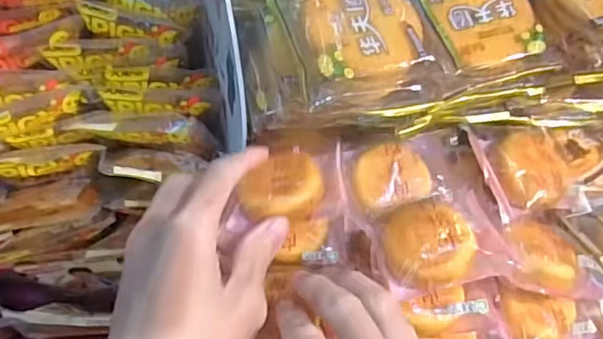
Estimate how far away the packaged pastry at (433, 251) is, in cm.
34.9
